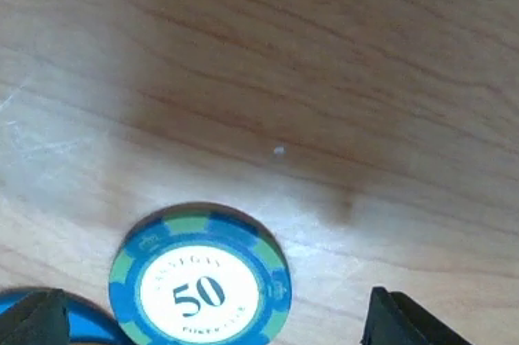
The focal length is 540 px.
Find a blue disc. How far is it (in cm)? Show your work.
Position in the image: (198, 281)
Edges: (110, 284), (291, 284)
Apparent size = 291 - 110 = 181 px
Physical size ~ 3.9 cm
Depth = focal length * physical size / apparent size = 540 * 3.9 / 181 = 11.6 cm
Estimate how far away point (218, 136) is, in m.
0.106
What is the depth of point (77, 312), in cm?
11.9
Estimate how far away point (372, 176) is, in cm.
10.8
